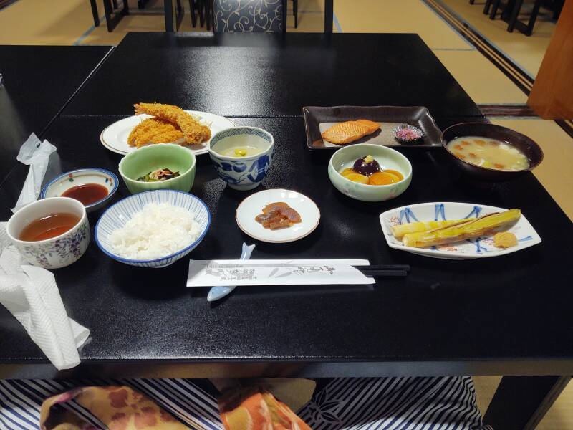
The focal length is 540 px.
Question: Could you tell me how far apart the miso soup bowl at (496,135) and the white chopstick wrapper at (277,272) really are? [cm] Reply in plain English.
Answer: ~37.1cm

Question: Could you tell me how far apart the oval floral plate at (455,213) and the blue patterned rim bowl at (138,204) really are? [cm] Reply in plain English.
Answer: ~35.7cm

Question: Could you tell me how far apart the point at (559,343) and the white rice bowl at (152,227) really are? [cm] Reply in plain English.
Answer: ~40.5cm

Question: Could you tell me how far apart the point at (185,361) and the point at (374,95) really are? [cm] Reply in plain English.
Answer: ~58.0cm

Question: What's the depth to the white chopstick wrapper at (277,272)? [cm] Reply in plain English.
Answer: The camera is 54.7cm from the white chopstick wrapper at (277,272).

